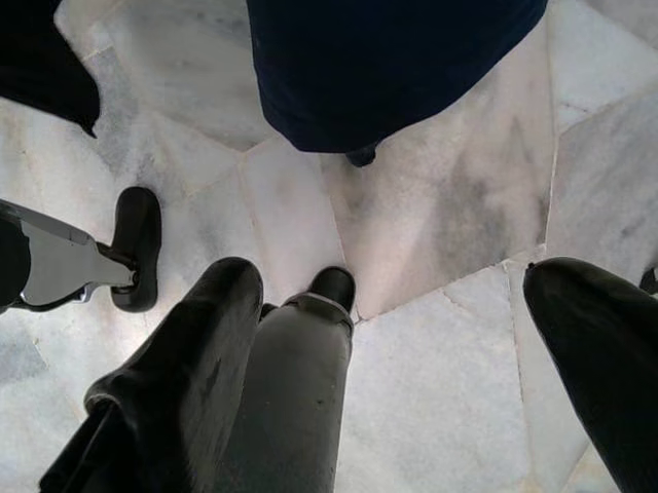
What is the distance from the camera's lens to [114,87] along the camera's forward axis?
62.9 cm

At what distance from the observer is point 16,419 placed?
67.7 centimetres

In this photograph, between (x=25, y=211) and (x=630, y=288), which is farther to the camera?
(x=25, y=211)

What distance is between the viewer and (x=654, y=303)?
71 mm

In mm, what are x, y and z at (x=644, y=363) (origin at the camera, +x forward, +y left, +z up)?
(65, -49, -19)

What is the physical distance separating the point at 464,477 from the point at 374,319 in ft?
0.939

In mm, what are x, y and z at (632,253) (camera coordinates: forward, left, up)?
(603, -442, -18)

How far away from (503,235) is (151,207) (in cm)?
52.7

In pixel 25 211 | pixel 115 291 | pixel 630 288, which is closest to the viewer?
pixel 630 288

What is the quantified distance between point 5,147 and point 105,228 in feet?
0.669

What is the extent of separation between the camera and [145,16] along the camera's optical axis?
2.029ft

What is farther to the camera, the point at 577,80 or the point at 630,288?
the point at 577,80

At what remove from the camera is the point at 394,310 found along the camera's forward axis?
0.628m

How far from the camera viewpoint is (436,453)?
64.2cm

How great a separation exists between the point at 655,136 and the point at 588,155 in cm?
9.5

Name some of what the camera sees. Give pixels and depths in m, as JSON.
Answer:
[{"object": "marble floor", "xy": [452, 216], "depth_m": 0.613}]

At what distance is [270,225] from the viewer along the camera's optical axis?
24.83 inches

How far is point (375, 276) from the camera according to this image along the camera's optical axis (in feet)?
2.055
